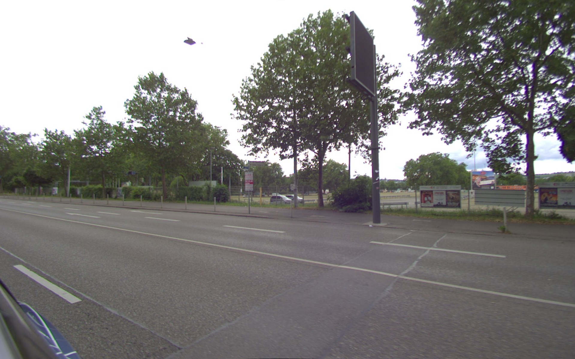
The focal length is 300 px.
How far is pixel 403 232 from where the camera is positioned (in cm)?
1063

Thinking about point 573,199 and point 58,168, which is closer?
point 573,199

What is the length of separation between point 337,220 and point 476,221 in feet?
20.0

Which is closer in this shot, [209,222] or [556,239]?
[556,239]

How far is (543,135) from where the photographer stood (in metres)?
15.2

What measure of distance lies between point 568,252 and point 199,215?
612 inches

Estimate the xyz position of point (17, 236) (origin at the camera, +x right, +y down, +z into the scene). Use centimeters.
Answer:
(-801, 171, 902)

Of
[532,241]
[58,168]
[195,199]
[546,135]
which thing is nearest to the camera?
[532,241]

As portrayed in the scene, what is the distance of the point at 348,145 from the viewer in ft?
67.3

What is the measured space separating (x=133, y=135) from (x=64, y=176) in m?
25.0

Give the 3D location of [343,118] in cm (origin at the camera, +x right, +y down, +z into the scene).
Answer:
(362, -347, 1777)

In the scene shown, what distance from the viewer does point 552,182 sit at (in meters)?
13.4

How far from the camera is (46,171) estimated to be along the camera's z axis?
141 feet

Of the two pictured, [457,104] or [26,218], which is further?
[26,218]

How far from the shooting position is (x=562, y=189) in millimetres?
13230

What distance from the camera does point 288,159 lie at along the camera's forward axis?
65.4 feet

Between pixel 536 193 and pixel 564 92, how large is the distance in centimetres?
414

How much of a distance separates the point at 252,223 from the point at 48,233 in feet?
23.2

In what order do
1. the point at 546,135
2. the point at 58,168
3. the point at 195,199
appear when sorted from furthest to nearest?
the point at 58,168 → the point at 195,199 → the point at 546,135

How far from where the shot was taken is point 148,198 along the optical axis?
107ft

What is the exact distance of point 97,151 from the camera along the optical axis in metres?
35.8

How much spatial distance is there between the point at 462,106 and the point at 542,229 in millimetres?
5367

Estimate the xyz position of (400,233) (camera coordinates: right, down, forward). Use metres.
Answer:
(4.01, 1.82, 10.17)
